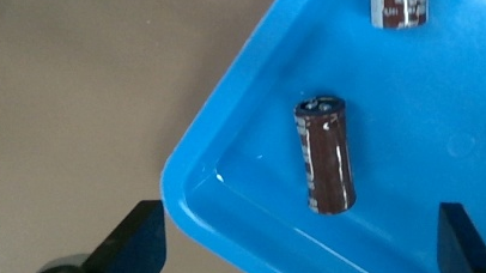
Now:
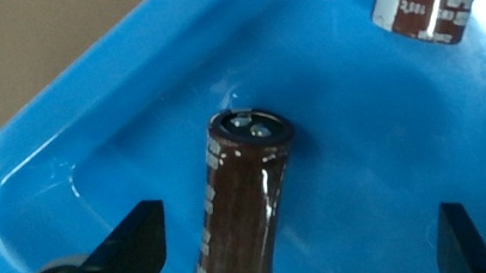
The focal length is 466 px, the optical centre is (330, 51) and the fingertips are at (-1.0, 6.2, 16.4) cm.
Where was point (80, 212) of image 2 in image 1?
[226, 190]
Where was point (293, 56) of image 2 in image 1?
[332, 58]
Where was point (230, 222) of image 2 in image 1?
[321, 165]
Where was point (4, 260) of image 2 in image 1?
[195, 223]
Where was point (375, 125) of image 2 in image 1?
[392, 86]
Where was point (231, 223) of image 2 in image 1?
[322, 165]
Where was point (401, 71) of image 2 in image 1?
[398, 49]
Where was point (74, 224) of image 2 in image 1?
[224, 198]
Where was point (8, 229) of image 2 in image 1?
[193, 205]
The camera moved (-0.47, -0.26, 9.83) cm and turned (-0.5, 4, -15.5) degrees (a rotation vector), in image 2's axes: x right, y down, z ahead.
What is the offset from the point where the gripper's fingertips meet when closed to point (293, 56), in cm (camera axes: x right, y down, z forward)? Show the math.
Match in image 1: (332, 58)
Lens distortion: small
With the camera's turn undone = (332, 58) rotated by (0.5, -4, 15.5) degrees = (298, 50)
Shift in y = 50 - 56 = -6 px, too small to triangulate
Depth by eye ~ 16.4 cm
Right of the camera = (x - centre x) * depth / focal length = (293 - 330) * 16.4 / 466 = -1.3 cm
Down from the camera = (y - centre y) * depth / focal length = (56 - 51) * 16.4 / 466 = 0.2 cm
From the fingertips = (right, down, depth) - fingertips = (-1.3, 0.2, 16.4) - (-1.0, 6.2, 16.4) = (-0.3, -6.0, 0.0) cm
Between the fingers? no
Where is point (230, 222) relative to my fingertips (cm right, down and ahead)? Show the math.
Match in image 1: (321, 165)
Lens distortion: small
With the camera's turn undone = (321, 165) rotated by (0.5, -4, 15.5) degrees = (259, 150)
Shift in y = 150 - 222 = -72 px
Pixels from centre = 150 - 51 = 99 px
Depth = (focal length * move down - pixels from centre * move ahead) / shift = (466 * (-0.26) - 99 * 9.83) / (-72) = (-121.16 - 973.17) / (-72) = -1094.33 / (-72) = 15.2 cm
Right of the camera = (x - centre x) * depth / focal length = (230 - 330) * 15.2 / 466 = -3.3 cm
Down from the camera = (y - centre y) * depth / focal length = (222 - 51) * 15.2 / 466 = 5.6 cm
From the fingertips = (right, down, depth) - fingertips = (-3.3, 5.6, 15.2) - (-1.0, 6.2, 16.4) = (-2.3, -0.6, -1.2) cm
Between the fingers? maybe
